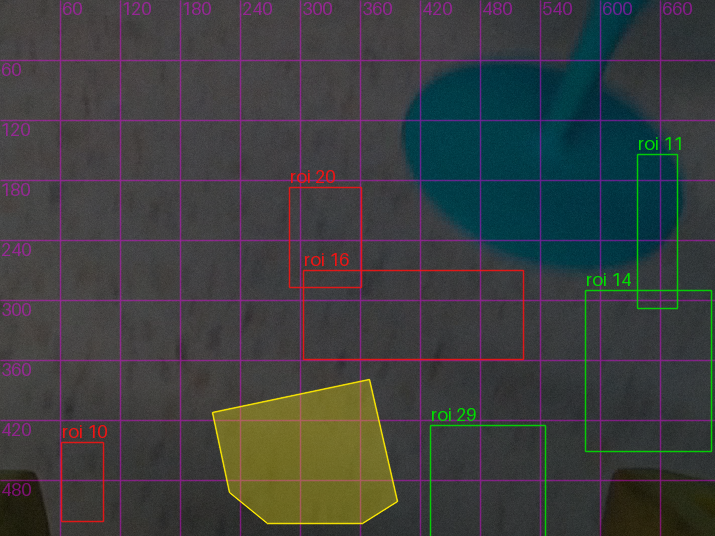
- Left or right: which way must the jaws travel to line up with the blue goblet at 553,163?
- right
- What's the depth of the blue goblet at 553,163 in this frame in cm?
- ~20.2 centimetres
